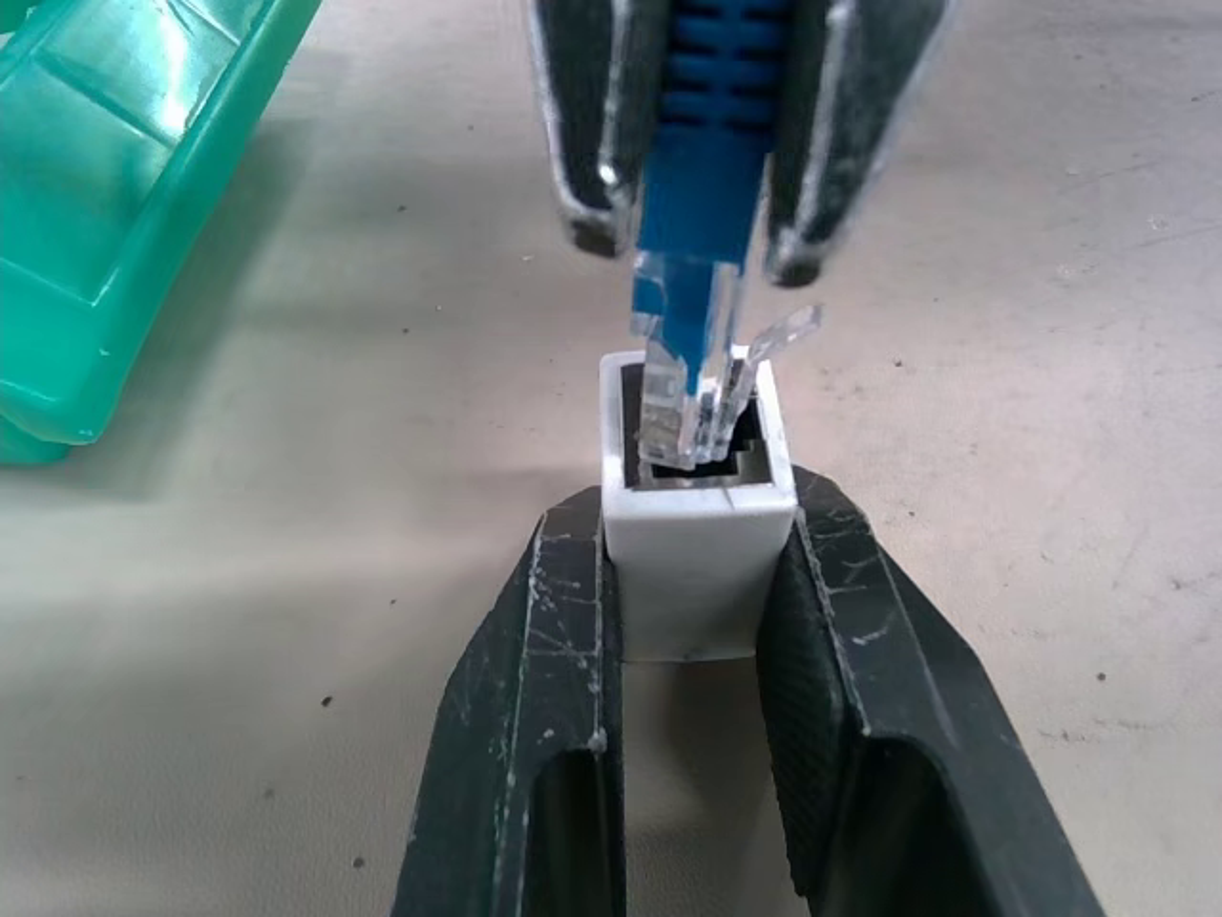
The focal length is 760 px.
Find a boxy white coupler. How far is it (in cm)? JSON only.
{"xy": [695, 524], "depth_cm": 7.2}
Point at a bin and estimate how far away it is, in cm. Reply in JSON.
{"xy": [115, 213], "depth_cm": 10.1}
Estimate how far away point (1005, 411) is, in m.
0.107
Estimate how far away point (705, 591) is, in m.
0.080
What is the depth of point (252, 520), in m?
0.104
